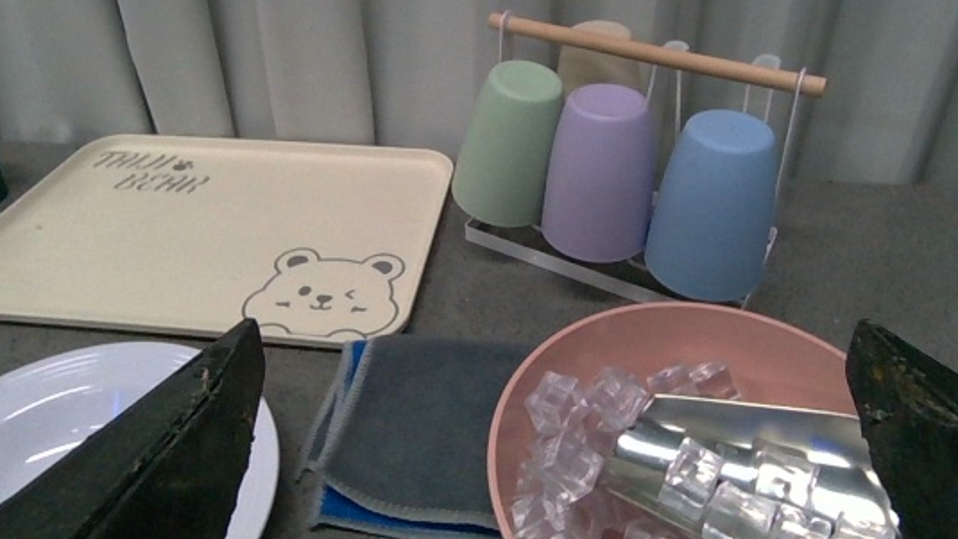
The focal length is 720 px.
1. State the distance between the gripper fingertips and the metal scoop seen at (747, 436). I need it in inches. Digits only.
10.3
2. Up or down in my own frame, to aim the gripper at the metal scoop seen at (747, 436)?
down
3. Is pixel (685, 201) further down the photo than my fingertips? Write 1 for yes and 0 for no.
0
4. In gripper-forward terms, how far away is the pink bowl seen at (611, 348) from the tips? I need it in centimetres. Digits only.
20.9
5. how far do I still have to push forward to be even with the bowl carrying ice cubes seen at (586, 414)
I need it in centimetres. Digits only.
16.7
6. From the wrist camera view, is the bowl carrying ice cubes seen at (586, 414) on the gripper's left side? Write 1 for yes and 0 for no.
0
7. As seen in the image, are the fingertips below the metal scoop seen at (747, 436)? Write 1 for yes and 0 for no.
0
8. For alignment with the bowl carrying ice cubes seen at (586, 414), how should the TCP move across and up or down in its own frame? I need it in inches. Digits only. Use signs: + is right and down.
1.7, 8.0
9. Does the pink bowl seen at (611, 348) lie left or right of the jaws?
right
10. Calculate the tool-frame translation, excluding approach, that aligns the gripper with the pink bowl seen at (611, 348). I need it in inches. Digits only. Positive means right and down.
2.4, 7.9
